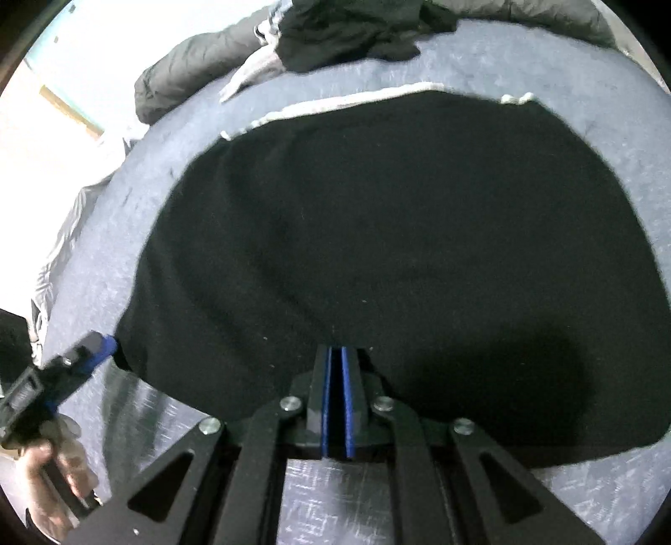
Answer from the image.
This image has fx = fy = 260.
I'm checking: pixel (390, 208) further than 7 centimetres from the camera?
yes
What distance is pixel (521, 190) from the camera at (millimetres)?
124 millimetres
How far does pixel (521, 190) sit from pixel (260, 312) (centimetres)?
18.4 centimetres
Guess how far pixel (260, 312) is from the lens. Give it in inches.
6.0 inches
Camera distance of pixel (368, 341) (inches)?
5.1 inches
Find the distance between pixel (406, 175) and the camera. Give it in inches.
6.0 inches
